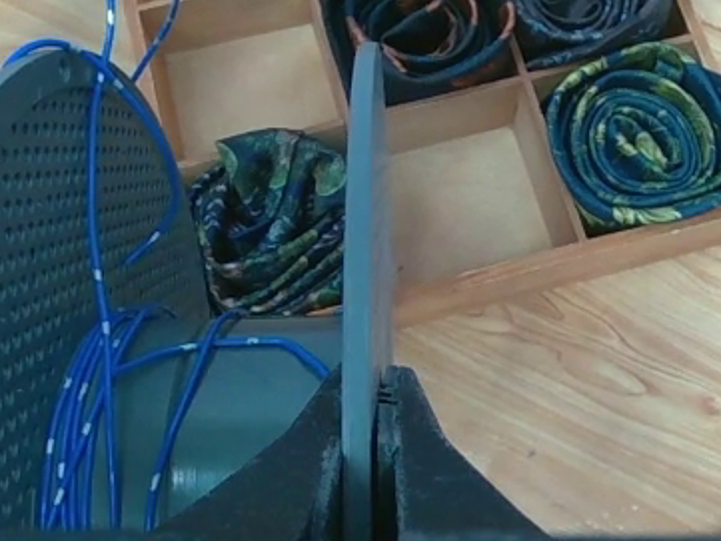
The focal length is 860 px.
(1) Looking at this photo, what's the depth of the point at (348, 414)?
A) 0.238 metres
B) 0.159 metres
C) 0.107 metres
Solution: C
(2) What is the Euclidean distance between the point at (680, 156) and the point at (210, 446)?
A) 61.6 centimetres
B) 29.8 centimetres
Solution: B
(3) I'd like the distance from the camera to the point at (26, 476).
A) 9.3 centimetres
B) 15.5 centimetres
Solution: B
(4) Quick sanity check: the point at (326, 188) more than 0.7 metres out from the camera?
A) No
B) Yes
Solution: A
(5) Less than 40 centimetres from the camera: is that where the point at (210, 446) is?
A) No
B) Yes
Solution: B
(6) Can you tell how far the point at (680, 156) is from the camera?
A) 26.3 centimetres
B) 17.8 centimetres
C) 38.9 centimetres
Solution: C
